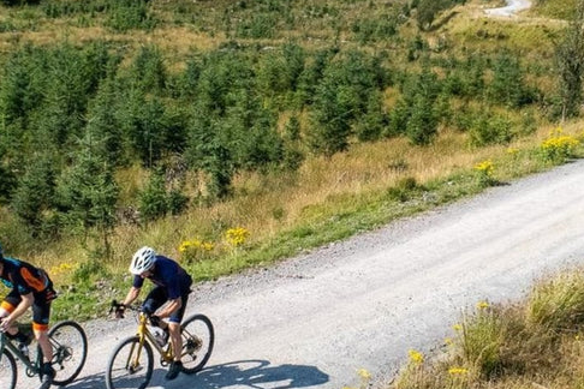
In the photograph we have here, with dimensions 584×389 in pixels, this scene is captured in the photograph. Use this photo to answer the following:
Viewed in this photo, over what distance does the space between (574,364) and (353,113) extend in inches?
764

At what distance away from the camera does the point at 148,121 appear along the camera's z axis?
22.5 metres

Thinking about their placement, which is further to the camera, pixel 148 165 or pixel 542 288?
pixel 148 165

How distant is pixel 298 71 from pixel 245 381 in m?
28.8

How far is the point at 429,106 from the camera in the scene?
1092 inches

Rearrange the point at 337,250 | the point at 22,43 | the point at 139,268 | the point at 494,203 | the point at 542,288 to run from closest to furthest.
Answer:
1. the point at 139,268
2. the point at 542,288
3. the point at 337,250
4. the point at 494,203
5. the point at 22,43

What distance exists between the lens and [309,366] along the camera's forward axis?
8.53 metres

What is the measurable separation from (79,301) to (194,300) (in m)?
1.89

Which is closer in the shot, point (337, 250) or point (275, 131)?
point (337, 250)

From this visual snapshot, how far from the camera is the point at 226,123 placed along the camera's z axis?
77.0 feet

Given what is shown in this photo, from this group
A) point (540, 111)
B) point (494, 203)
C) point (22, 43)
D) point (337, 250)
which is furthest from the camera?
point (22, 43)

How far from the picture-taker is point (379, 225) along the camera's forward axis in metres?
13.9

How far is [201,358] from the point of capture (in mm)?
8599

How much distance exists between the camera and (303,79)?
3280cm

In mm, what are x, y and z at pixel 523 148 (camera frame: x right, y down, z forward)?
(7702, -1580, 20863)

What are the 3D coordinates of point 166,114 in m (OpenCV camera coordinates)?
(-4.82, -3.10, 23.81)

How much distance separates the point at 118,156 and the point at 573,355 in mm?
17284

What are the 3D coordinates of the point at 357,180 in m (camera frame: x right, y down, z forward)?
(1.87, -0.43, 18.00)

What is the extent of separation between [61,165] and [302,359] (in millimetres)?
15228

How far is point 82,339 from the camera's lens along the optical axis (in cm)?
832

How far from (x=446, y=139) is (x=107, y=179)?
48.5 feet

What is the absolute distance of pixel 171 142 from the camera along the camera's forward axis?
2320cm

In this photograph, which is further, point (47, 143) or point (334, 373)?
point (47, 143)
